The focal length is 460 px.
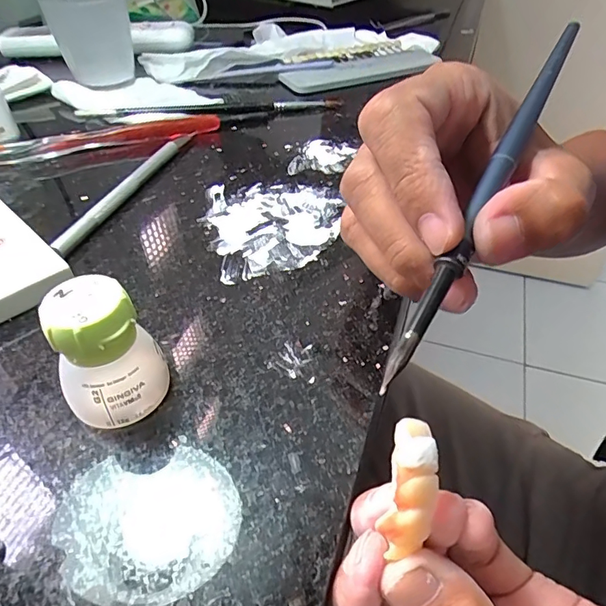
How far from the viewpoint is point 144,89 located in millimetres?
380

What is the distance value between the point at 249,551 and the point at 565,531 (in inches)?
13.42

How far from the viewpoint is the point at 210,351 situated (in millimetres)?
176

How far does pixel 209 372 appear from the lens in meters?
0.17

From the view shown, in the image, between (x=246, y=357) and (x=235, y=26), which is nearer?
(x=246, y=357)

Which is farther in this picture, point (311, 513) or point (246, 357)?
point (246, 357)

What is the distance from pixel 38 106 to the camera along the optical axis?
0.38 metres

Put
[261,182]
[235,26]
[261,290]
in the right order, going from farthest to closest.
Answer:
[235,26] → [261,182] → [261,290]

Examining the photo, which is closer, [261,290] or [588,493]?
[261,290]

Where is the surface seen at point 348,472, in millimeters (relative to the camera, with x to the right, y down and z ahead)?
(14, 52, 141)

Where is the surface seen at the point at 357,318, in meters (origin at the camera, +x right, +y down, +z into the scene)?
(0.023, 0.006, 0.188)

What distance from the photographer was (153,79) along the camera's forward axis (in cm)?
38.3

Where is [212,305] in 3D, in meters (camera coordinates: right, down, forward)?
(-0.038, 0.001, 0.194)

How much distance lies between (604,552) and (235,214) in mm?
362

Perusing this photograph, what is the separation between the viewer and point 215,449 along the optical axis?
5.75 inches

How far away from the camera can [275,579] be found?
0.12 m

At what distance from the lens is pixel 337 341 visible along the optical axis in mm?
179

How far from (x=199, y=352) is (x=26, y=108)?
0.32 metres

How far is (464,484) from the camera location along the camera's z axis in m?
0.39

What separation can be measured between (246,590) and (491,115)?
16.3 centimetres

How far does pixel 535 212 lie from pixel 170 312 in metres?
0.14

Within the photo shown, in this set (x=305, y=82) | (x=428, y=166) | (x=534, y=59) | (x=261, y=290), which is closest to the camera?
(x=428, y=166)

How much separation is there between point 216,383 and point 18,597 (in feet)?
0.26
